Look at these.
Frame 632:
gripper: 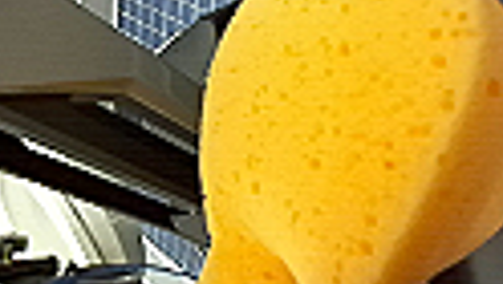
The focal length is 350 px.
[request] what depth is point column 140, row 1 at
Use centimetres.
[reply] 99.8
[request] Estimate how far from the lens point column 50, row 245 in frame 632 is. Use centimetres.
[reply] 79.7
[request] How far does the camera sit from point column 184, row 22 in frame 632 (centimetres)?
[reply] 90.4
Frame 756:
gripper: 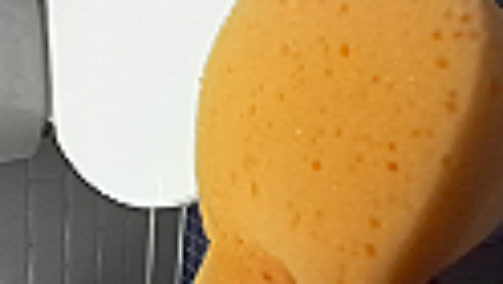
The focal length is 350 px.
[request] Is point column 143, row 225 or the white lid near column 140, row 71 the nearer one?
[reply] white lid near column 140, row 71
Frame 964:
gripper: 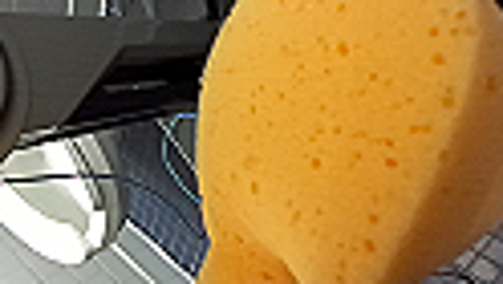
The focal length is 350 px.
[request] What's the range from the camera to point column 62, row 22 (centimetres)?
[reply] 26.1
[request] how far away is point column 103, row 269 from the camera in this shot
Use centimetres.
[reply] 122.7
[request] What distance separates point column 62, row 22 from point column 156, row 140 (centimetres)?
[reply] 93.9
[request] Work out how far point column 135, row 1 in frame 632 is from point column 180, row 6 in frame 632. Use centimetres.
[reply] 19.0
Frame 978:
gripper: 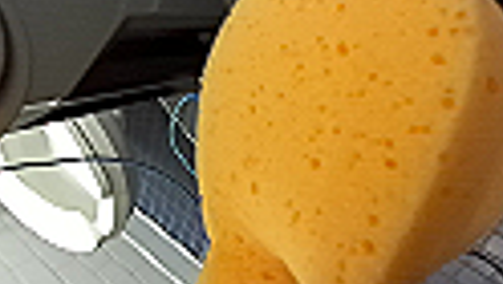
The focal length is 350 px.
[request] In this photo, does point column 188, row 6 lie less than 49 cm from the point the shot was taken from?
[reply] yes
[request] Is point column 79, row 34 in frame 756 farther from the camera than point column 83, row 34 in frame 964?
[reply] yes
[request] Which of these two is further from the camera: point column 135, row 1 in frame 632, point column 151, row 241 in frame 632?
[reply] point column 151, row 241 in frame 632
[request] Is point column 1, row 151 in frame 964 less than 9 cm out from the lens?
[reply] no
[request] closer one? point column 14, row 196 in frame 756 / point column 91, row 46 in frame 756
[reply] point column 91, row 46 in frame 756
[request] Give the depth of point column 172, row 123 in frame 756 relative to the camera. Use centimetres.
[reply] 36.0
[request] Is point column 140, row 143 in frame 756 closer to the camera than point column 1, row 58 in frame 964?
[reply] no
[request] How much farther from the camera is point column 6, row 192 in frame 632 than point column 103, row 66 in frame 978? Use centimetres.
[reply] 55.8
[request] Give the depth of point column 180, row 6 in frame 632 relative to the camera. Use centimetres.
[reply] 89.7
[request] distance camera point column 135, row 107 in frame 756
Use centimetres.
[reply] 40.4
